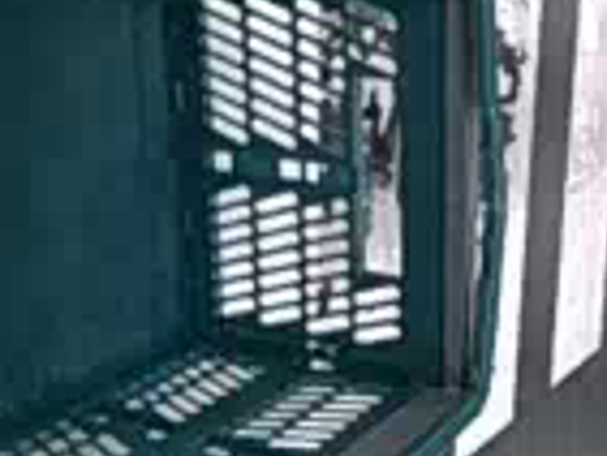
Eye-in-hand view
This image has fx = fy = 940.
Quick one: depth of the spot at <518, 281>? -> 279.7cm
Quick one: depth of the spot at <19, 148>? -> 39.3cm
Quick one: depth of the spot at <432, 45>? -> 37.3cm
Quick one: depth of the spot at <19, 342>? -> 40.6cm
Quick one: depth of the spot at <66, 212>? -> 41.7cm
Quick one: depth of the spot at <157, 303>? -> 46.6cm
